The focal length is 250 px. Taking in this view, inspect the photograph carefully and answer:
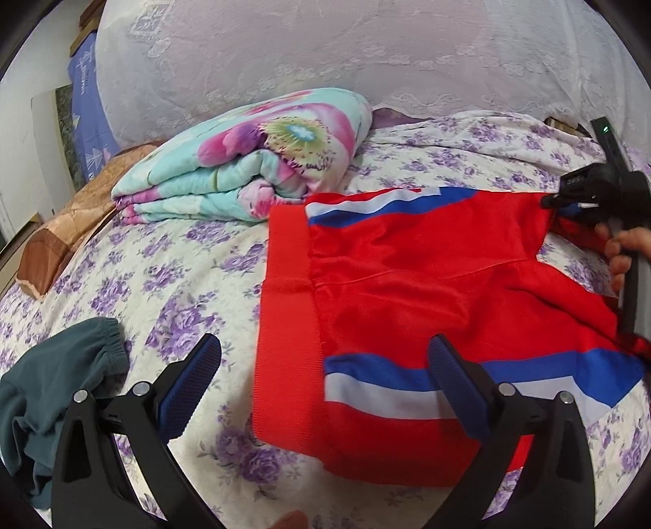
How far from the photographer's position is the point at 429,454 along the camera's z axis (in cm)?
8.7

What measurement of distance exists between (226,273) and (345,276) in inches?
4.21

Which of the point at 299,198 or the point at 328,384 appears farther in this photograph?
the point at 299,198

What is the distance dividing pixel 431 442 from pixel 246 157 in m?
0.30

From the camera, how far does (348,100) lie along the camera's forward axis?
41.4cm

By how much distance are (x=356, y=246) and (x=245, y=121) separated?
0.24m

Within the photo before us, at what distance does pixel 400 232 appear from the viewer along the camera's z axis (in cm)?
22.4

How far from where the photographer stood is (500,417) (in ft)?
0.16

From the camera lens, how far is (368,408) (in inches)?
4.17

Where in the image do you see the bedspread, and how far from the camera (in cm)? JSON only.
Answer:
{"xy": [183, 269], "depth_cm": 23.3}

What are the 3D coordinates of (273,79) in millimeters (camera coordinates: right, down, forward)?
(-129, -483, 505)

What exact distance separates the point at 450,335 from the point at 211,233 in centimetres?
27.2

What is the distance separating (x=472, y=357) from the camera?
12.5cm

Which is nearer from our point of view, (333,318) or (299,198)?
(333,318)

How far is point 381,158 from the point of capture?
0.41 metres

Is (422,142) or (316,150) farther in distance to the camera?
(422,142)

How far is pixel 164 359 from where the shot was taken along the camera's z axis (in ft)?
0.49

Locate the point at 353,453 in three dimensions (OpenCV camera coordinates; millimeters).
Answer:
(14, 83, 88)
